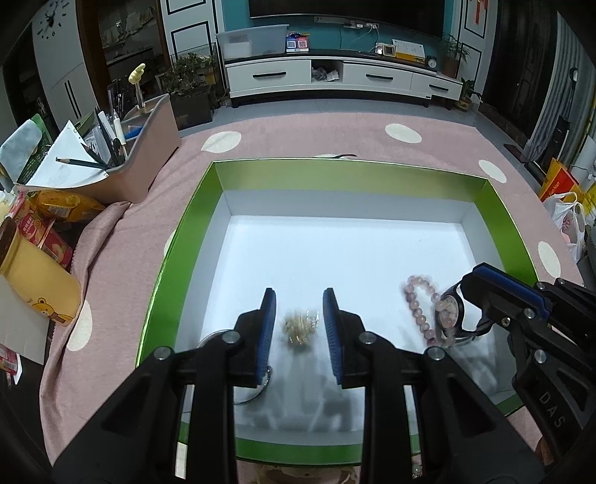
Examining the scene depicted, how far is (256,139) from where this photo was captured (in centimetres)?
34.4

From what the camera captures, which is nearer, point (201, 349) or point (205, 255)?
point (201, 349)

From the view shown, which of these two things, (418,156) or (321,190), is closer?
(321,190)

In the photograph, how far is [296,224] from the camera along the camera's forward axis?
0.755 feet

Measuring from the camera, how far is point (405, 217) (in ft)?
0.74

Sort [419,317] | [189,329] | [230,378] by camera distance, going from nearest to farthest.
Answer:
1. [230,378]
2. [189,329]
3. [419,317]

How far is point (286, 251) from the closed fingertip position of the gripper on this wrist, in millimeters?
84

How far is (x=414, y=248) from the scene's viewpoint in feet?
0.68

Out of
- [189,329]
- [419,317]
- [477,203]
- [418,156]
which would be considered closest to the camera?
[189,329]

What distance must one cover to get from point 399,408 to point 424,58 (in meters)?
2.38

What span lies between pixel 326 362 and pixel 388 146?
0.32 m

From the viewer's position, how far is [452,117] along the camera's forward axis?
1526mm

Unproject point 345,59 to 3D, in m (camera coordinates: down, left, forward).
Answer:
(-1.268, -0.339, 1.263)

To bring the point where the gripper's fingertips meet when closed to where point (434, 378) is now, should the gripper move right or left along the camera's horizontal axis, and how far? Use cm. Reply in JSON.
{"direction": "right", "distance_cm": 4.4}

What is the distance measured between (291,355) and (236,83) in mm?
1710

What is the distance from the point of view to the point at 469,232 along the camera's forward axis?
205mm

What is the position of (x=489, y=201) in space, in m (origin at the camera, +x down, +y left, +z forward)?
(-0.034, -0.192, 0.168)

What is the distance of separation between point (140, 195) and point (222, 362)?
11.78 inches

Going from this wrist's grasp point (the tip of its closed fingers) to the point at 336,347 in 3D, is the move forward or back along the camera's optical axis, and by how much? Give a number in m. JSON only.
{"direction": "back", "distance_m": 0.053}

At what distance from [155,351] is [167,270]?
0.07 metres

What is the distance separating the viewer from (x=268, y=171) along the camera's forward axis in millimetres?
190

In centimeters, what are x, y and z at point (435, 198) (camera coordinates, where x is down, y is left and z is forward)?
(-3.7, -13.9, 20.0)

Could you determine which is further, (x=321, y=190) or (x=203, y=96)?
(x=203, y=96)

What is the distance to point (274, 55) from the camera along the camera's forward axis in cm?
120.8

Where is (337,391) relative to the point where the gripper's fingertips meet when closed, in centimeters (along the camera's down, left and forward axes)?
(7.9, -2.9, 0.6)

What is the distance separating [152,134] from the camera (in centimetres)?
26.8

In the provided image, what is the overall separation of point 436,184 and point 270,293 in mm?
180
